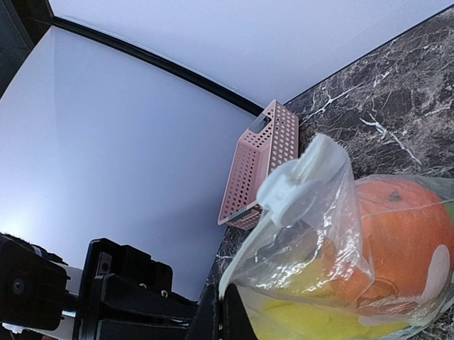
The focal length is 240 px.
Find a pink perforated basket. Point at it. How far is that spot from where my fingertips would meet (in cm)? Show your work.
Where the fingertips would meet: pixel (221, 293), depth ≈ 9.4 cm
Pink perforated basket: pixel (257, 163), depth ≈ 72.6 cm
Forward = object depth − fingertip depth = 72.6 − 9.4 = 63.2 cm
Right of the fingertips ≈ 11.2 cm
Down from the fingertips ≈ -7.4 cm
Straight-line distance = √(forward² + right² + down²) = √(63.2² + 11.2² + (-7.4)²) = 64.6 cm
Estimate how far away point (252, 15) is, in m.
0.493
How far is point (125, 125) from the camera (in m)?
0.744
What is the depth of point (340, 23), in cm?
40.8
